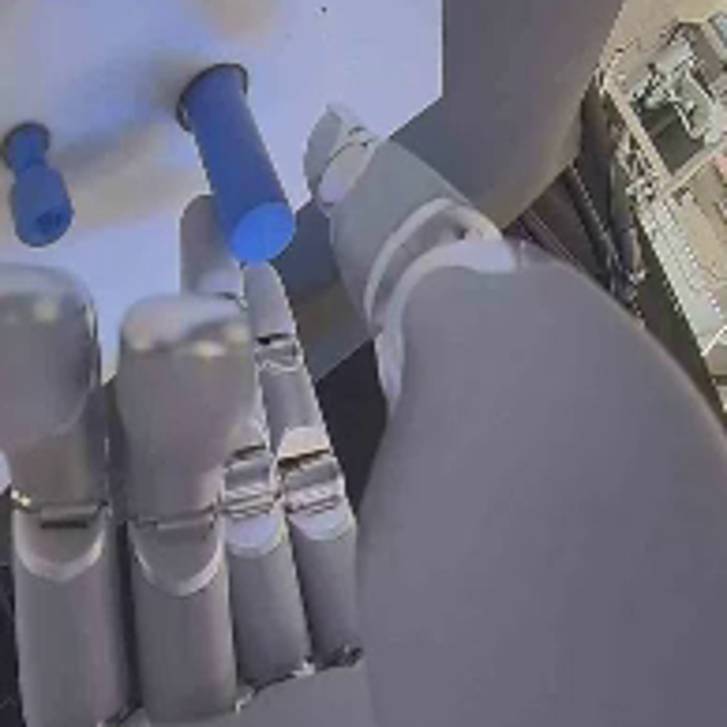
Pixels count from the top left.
Who's closer to the camera, the blue pin @ (234, 159) or the point at (384, 88)? Format: JSON

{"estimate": "blue pin @ (234, 159)"}

Does the point at (597, 174) appear closer to the camera than the point at (241, 5) in this picture? Format: JSON

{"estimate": false}

What's the z-distance of the point at (129, 290) from the camera (meters)? Format: JSON

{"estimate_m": 0.187}

What's the depth to the point at (713, 226) (meters)? Format: JSON

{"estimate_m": 2.834}

Does the point at (245, 16) lie beyond 0.24 m of the camera? Format: JSON

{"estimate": false}

Say the depth of the point at (84, 252). Answer in meters. Format: JSON

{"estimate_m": 0.150}

Kindly provide the distance between the blue pin @ (234, 159) and the point at (241, 5). Answer in meters. Format: JSON

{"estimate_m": 0.034}

Please determine how far apart the point at (129, 290) and the point at (713, 226) are. Answer in meters. Format: JSON

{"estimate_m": 3.667}

